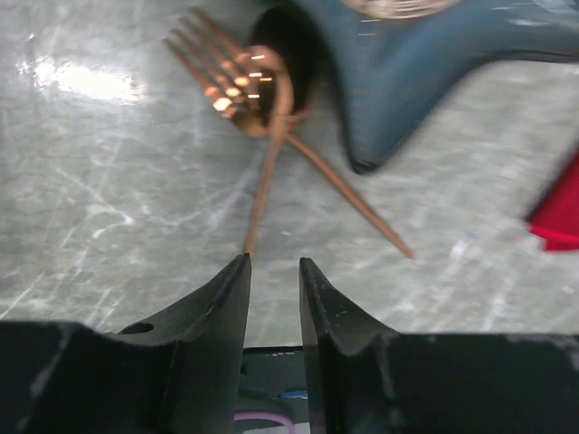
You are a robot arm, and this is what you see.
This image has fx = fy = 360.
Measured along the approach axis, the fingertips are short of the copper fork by 2.8 inches.
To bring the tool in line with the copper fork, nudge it left.
